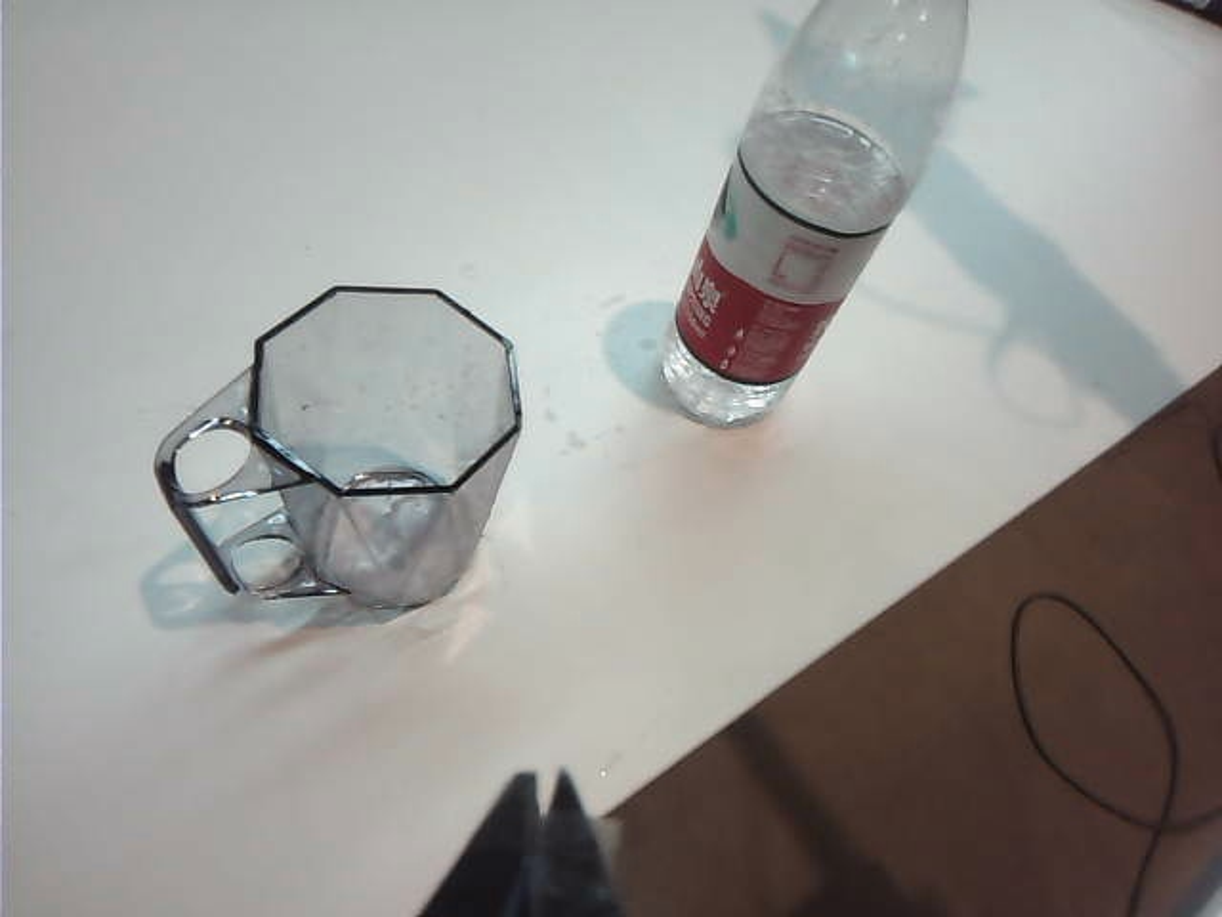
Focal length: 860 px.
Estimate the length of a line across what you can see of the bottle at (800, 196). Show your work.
Real size ≈ 5.9 cm
Opposite edges: (732, 167), (882, 232)
Size in pixels = sqrt((882 - 732)^2 + (232 - 167)^2) = 163 px
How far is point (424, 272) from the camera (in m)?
0.421
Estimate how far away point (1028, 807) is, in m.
0.347
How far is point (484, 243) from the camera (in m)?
0.440
